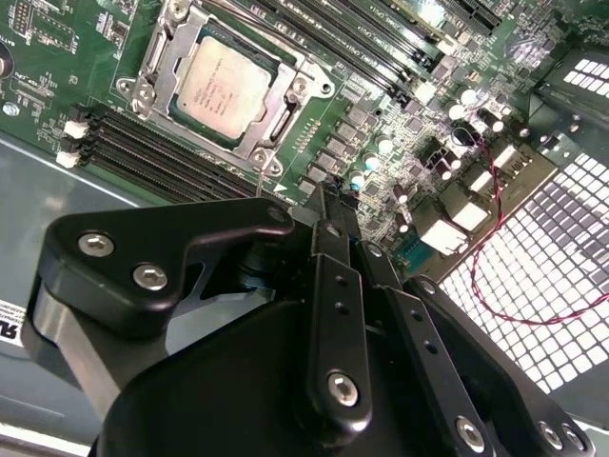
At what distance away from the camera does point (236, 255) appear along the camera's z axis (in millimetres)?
105

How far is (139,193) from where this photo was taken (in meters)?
0.239

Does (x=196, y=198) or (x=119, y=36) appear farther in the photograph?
(x=196, y=198)

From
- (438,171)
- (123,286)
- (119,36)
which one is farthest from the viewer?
(438,171)

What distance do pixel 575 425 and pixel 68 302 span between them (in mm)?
111

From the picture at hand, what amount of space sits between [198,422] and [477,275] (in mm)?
186

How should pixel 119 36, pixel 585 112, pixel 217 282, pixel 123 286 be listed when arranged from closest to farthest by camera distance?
pixel 123 286 → pixel 217 282 → pixel 585 112 → pixel 119 36

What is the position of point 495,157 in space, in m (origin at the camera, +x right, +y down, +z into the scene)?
(0.107, -0.039, 0.209)

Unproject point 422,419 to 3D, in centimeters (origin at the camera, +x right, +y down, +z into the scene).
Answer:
(2.2, 3.5, 6.9)

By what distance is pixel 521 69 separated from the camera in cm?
19.5

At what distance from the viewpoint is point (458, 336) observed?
0.102 metres

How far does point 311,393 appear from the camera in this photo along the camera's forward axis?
0.060 metres

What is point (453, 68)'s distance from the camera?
0.641 ft

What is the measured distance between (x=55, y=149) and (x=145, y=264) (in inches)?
7.85

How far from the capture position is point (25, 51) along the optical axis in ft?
0.640

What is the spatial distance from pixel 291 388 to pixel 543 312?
0.142 meters

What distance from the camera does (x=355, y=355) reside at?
71 millimetres

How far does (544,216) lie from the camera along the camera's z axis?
18.3cm

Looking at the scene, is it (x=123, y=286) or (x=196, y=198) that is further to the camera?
(x=196, y=198)

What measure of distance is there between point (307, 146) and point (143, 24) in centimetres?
10.5

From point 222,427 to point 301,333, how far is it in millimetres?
26

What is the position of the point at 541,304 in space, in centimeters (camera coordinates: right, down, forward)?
(10.5, 3.4, 16.4)

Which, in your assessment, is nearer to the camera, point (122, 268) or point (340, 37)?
point (122, 268)
